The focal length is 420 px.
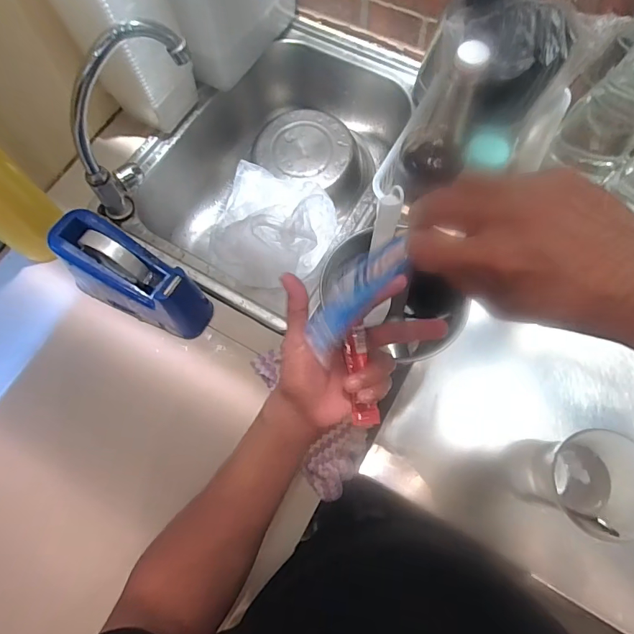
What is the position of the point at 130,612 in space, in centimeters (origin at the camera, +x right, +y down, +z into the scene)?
(-14.0, 22.0, 31.2)

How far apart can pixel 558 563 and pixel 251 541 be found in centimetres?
36.1

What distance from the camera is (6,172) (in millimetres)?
521

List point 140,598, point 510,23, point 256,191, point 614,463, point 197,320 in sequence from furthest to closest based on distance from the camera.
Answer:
point 256,191 → point 197,320 → point 510,23 → point 614,463 → point 140,598

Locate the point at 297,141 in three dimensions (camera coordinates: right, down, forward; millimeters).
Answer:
(-37, -321, 763)

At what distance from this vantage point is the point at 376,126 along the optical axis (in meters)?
0.831

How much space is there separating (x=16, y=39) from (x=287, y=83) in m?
0.447

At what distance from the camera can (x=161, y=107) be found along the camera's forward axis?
2.063 feet

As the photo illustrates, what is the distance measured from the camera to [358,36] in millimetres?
749

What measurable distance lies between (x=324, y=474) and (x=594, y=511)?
262 mm

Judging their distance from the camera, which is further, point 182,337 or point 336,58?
point 336,58

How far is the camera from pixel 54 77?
582 millimetres

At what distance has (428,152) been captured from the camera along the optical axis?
47.1 cm

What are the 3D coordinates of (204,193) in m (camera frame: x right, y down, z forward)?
(-0.220, -0.240, 0.811)

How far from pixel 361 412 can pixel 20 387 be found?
1.518 ft

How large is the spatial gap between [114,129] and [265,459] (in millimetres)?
624

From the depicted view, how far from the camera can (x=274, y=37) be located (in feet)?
2.463

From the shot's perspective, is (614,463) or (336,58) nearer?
(614,463)

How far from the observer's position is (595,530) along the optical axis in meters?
0.302

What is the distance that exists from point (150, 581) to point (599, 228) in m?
0.383

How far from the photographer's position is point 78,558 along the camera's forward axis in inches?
24.66

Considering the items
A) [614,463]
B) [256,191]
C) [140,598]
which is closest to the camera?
[140,598]

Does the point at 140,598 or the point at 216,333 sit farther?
the point at 216,333
